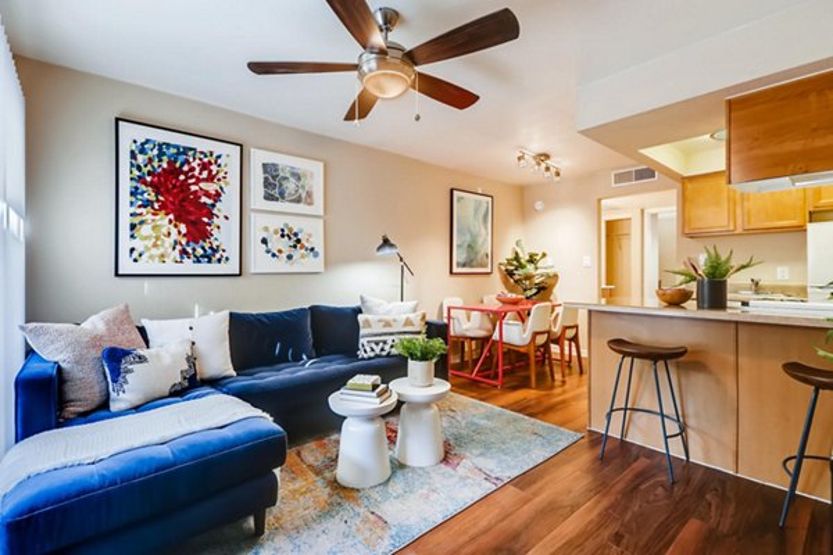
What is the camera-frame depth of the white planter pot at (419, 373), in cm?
238.3
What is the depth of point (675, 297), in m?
2.63
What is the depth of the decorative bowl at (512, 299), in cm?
451.2
